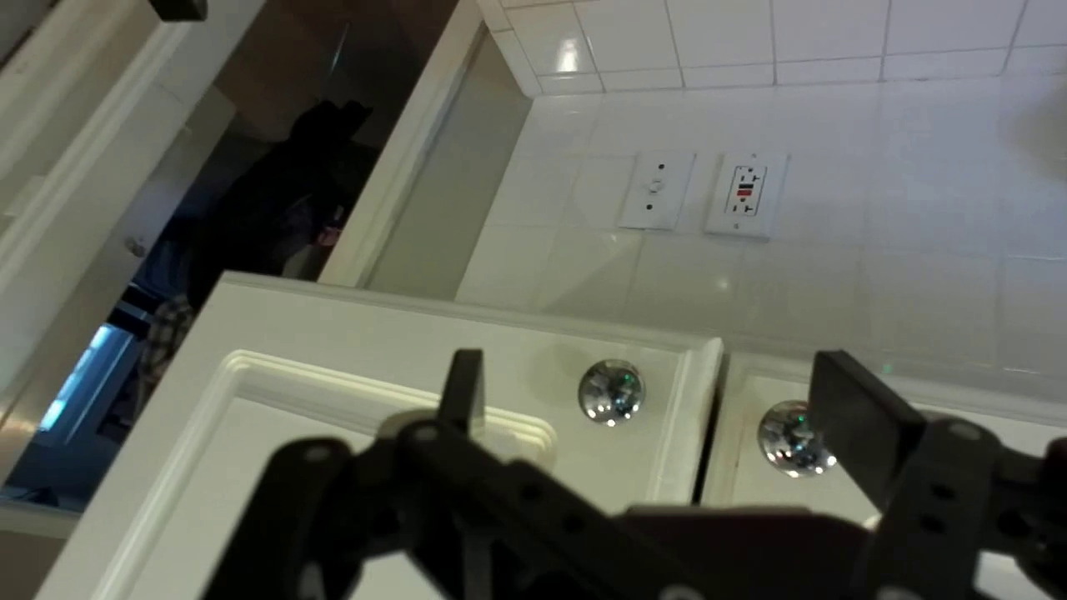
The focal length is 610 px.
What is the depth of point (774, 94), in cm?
75.9
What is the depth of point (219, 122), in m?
3.141
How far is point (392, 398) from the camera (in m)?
0.344
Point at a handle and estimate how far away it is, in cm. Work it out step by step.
Position in the image: (613, 392)
Edges: (586, 416), (635, 367)
Apparent size = sqrt((635 - 586)^2 + (416 - 367)^2) = 69 px
Actual size ≈ 3.1 cm
Distance from the camera = focal length * actual size / apparent size = 610 * 3.1 / 69 = 27.4 cm
